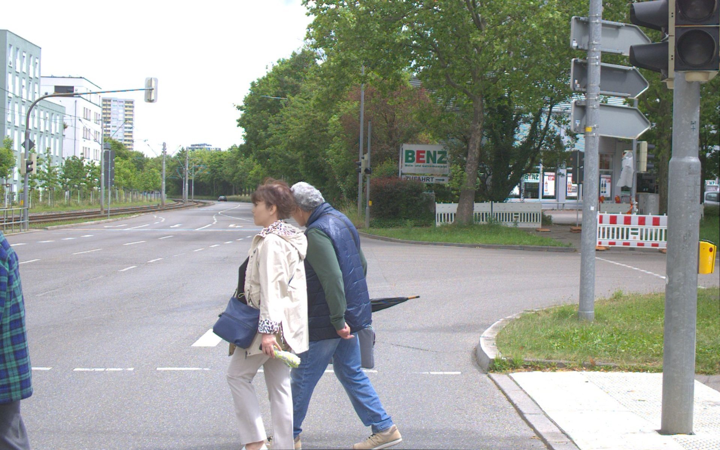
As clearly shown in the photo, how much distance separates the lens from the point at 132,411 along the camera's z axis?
29.5 ft

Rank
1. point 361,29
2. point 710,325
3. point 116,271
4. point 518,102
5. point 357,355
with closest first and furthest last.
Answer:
1. point 357,355
2. point 710,325
3. point 116,271
4. point 361,29
5. point 518,102

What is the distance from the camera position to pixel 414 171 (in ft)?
181

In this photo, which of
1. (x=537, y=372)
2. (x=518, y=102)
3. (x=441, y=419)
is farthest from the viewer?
(x=518, y=102)

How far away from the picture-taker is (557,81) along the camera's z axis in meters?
43.4

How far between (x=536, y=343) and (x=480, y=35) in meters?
39.3

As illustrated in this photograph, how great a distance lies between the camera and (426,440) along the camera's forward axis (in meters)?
8.20

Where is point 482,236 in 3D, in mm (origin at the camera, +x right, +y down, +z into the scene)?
(4031, 517, 41634)

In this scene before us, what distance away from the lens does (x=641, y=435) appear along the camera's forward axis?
26.8ft

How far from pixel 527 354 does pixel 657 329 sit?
323cm

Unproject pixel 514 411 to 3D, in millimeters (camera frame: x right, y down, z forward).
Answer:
(1132, 1371, 9255)

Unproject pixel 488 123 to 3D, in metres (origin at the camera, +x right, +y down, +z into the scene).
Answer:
(4.77, -3.50, 46.62)

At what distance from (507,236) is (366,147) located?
18.2 m

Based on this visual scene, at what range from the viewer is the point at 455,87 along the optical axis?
50.8m

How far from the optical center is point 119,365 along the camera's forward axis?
37.3 ft

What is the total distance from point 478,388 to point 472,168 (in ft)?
117

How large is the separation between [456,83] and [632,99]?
3230 centimetres

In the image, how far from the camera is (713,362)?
11.2 m

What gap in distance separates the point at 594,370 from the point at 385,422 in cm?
389

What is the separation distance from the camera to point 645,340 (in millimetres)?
12707

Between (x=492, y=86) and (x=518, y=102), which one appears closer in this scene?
(x=492, y=86)

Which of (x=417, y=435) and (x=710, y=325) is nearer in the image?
(x=417, y=435)

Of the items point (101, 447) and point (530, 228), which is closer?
point (101, 447)
